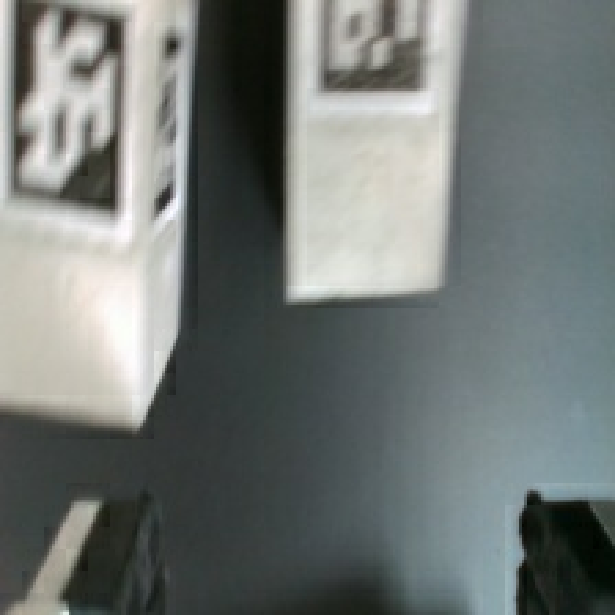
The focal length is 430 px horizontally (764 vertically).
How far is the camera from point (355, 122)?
0.259 feet

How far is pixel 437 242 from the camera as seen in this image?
0.08 metres

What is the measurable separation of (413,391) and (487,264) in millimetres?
28

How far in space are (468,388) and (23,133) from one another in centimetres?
11.0

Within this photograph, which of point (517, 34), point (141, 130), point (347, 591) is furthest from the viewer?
point (347, 591)

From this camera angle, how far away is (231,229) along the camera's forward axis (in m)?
0.11

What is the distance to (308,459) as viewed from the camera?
12.3cm

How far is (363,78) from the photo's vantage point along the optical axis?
0.256ft

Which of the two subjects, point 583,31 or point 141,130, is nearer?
point 141,130

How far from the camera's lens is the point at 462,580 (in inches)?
5.25

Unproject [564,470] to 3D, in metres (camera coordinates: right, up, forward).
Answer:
(0.076, -0.028, 0.131)

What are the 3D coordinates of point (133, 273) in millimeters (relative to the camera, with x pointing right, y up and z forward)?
(-33, 3, 79)

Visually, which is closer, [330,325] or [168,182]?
[168,182]

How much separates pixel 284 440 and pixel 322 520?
0.02 metres

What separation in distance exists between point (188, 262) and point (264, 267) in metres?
0.02

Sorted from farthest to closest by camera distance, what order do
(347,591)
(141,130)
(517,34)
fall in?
1. (347,591)
2. (517,34)
3. (141,130)

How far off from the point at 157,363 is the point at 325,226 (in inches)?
1.60

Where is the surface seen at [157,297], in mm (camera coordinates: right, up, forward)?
(-32, 1, 90)

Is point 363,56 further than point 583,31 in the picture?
No

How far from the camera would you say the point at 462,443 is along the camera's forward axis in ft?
0.41

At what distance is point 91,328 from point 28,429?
5.1cm

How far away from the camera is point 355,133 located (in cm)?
7.9

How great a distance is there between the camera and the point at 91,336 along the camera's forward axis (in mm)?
80
